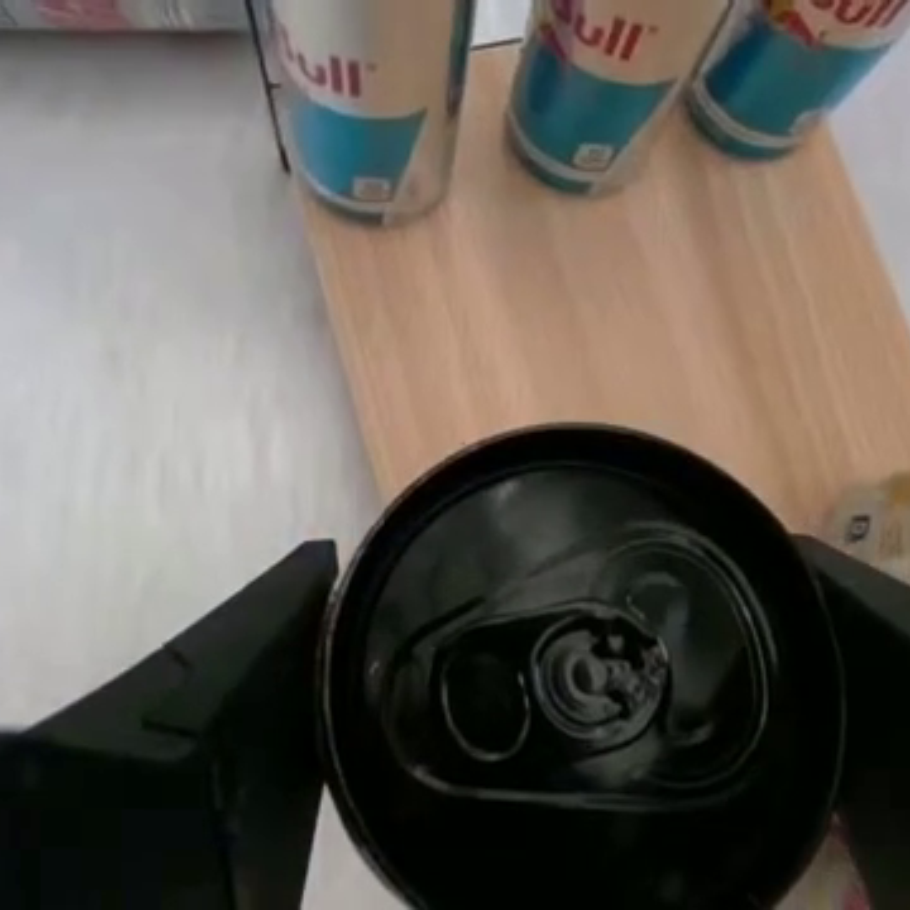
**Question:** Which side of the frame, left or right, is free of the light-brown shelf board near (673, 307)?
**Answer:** left

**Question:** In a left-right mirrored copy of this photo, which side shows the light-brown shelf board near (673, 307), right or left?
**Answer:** left

